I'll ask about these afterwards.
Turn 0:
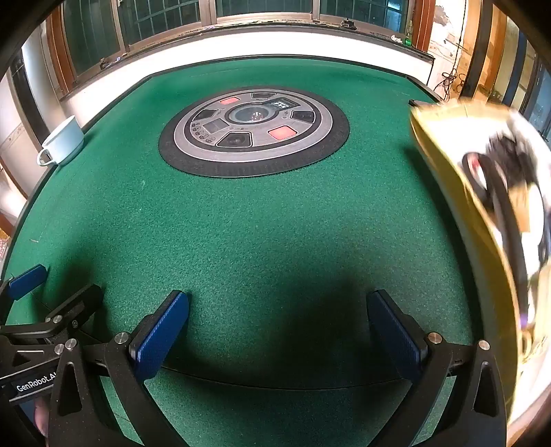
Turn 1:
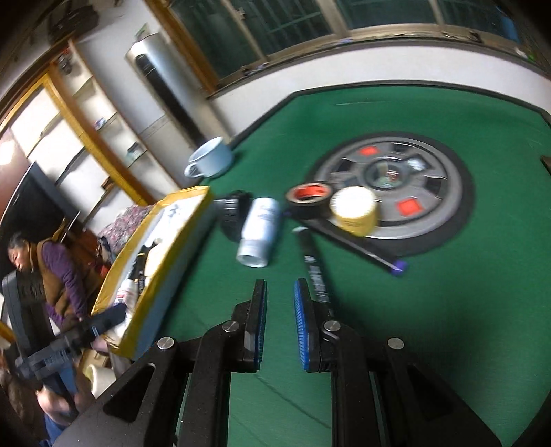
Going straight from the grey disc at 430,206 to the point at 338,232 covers 101 mm.
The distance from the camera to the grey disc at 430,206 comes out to 167 mm.
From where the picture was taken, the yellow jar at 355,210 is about 170 mm away.
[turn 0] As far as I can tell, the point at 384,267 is 123 mm from the camera.
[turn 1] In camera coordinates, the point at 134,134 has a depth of 1335 mm.
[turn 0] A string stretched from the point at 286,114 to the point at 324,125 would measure 48 mm.
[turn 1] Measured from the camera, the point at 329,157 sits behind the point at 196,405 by 254 mm.
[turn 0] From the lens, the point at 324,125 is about 211 mm away.
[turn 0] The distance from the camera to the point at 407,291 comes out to 114 mm.
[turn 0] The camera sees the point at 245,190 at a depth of 159 mm.
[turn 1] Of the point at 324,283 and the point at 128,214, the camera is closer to the point at 324,283.
